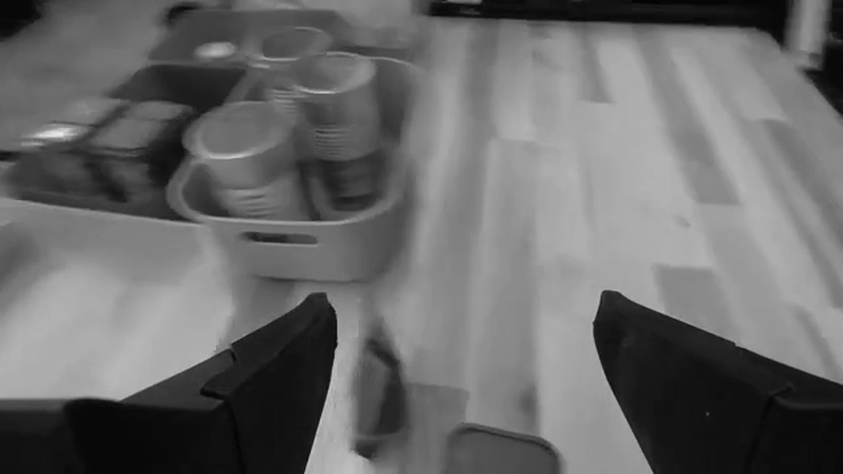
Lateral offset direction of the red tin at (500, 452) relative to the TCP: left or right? right
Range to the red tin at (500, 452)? 16.8cm
